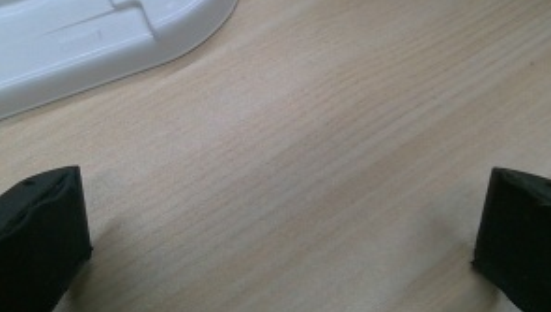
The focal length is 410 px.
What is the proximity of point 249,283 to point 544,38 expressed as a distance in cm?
11.9

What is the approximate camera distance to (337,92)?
0.390 feet

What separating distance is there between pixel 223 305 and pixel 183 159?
0.126 feet

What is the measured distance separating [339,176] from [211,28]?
0.059 metres

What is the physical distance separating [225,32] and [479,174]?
83mm

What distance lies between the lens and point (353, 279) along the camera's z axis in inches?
3.74

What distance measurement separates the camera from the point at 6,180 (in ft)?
0.327

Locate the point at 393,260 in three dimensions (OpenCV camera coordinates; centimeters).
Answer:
(2.8, 2.5, 9.8)

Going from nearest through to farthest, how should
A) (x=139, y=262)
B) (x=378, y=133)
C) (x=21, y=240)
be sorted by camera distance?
(x=21, y=240) < (x=139, y=262) < (x=378, y=133)

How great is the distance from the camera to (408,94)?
0.120 metres

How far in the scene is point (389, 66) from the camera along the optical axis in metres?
0.125

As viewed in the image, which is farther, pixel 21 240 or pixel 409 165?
pixel 409 165

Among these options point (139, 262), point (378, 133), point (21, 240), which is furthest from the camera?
point (378, 133)

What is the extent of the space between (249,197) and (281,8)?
6.6 centimetres

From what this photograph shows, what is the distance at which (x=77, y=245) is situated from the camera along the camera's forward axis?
0.254ft

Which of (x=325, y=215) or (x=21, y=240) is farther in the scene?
(x=325, y=215)

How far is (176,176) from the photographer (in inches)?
4.08

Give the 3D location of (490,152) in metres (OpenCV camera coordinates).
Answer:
(0.057, -0.001, 0.113)

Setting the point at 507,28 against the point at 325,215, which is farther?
the point at 507,28

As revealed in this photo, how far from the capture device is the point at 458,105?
120 millimetres

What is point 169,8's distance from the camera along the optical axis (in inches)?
4.50

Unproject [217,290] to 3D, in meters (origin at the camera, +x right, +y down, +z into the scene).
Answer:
(-0.013, 0.031, 0.091)

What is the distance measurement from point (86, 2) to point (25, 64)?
1.06 inches
